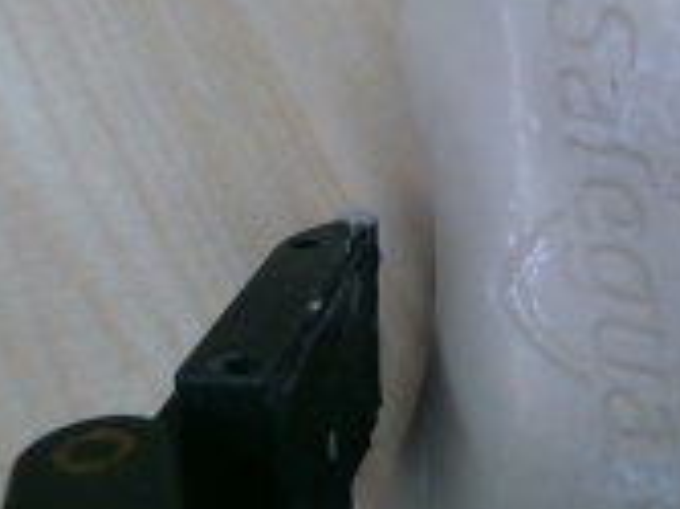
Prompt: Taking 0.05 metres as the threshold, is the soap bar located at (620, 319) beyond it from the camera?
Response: Yes

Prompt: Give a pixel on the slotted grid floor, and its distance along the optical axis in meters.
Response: I don't see a slotted grid floor.

